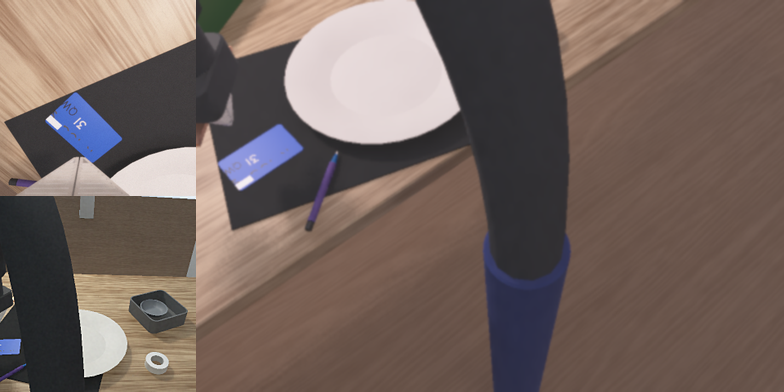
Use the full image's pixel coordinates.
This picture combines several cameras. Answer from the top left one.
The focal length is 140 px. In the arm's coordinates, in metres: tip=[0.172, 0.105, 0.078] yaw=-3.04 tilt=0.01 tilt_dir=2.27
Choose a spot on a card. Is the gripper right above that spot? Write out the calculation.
Card: pixel (83, 128)
Where the gripper would land: (83, 123)
Gap right in the picture ~ -0.001 m
Gap up in the picture ~ -0.006 m
Picture right, in the arm's axes = (cos(yaw), sin(yaw)) = (cos(-3.04), sin(-3.04)) = (-0.995, -0.101)
Picture up, in the arm's axes = (-sin(yaw), cos(yaw)) = (0.101, -0.995)
Move = gap right * picture right + gap up * picture up = -0.001 * (-0.995, -0.101) + (-0.006) * (0.101, -0.995) = (0.000, 0.006) m
Target = tip + move = (0.172, 0.105) + (0.000, 0.006) = (0.172, 0.111) m
Distance to move = sqrt(0.000**2 + 0.006**2) = 0.006 m
Lined up (within 0.02 m)? 0.006 < 0.02, so yes
